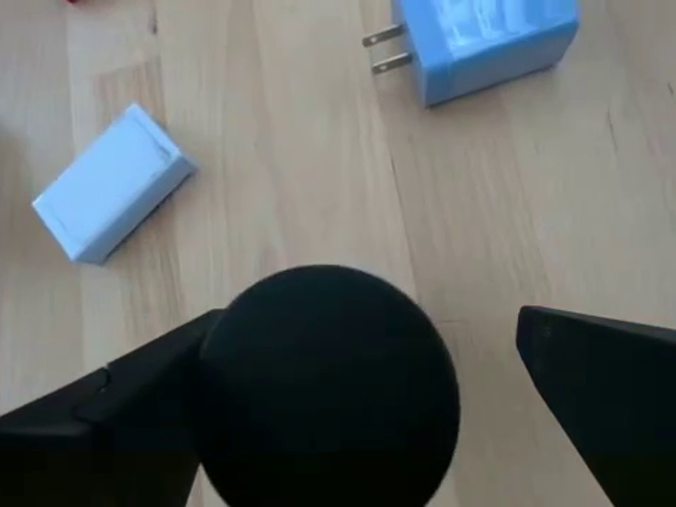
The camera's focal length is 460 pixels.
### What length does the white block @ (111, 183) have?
Approx. 6.2 cm

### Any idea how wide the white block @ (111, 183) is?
Approx. 3.7 cm

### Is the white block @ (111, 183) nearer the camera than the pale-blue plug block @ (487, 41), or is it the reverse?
The pale-blue plug block

